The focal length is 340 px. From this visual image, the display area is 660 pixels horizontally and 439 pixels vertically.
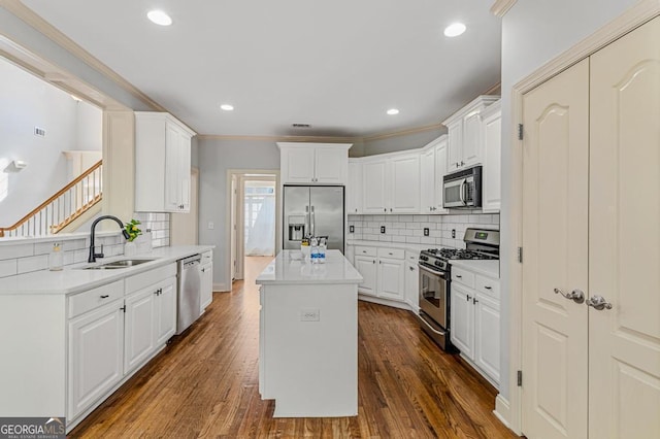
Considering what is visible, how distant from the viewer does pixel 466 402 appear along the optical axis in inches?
95.2

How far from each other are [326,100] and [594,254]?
3.22m

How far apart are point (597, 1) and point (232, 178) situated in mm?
5316

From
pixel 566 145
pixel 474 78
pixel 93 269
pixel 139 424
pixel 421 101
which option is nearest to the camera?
pixel 566 145

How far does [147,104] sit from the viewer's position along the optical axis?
13.5 ft

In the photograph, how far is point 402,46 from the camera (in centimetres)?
279

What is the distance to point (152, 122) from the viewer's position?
3783mm

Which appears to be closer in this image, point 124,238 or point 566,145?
point 566,145

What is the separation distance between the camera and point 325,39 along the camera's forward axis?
268 centimetres

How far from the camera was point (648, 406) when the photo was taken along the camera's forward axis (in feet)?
4.25

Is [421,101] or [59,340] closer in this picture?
[59,340]

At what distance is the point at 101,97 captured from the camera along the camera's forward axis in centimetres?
331

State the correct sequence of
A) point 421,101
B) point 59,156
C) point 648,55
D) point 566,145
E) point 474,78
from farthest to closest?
1. point 59,156
2. point 421,101
3. point 474,78
4. point 566,145
5. point 648,55

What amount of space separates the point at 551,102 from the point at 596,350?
1237 millimetres

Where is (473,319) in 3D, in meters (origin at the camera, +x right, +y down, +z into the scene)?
(1.20, 0.84, 2.88)

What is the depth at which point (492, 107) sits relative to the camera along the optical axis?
296 cm

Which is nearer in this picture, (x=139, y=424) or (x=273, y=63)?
(x=139, y=424)

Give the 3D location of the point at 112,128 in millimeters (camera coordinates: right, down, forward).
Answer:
(-2339, -983, 3713)

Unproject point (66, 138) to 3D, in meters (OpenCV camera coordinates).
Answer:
(-5.30, -1.63, 6.93)

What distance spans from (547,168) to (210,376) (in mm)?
2817

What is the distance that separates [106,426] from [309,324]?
54.4 inches

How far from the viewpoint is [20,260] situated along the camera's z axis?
7.72ft

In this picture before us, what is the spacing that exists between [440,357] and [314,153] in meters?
3.39
